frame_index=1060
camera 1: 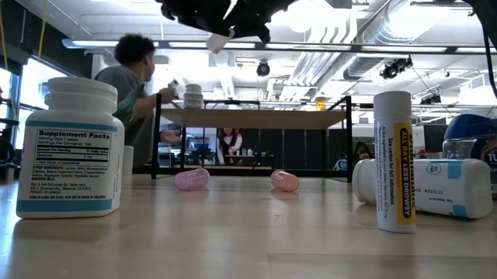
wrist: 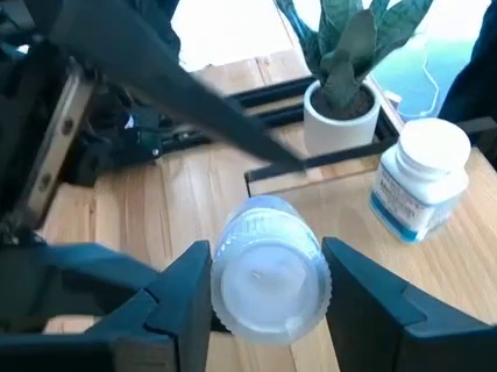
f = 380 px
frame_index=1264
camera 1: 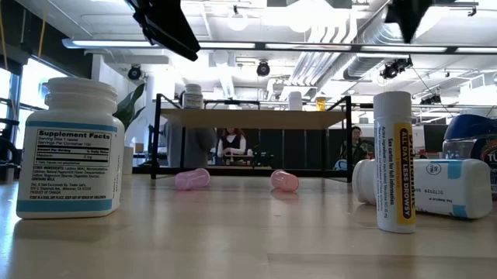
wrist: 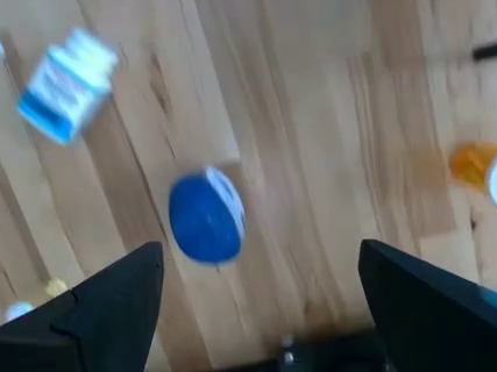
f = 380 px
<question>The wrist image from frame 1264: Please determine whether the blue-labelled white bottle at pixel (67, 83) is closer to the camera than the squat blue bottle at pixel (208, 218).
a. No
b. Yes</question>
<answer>a</answer>
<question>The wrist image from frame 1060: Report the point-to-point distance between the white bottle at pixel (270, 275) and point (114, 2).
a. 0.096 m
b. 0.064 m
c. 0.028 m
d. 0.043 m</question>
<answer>a</answer>
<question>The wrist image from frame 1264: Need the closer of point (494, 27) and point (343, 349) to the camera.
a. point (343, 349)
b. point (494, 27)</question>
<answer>b</answer>
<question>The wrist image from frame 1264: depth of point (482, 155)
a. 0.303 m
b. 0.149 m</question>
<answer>a</answer>
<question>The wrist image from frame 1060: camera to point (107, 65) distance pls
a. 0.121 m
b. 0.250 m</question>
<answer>a</answer>
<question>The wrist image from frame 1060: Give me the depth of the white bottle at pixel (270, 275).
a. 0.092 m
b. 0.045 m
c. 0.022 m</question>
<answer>a</answer>
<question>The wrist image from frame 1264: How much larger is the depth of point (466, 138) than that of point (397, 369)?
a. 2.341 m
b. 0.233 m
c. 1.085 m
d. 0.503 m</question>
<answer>b</answer>
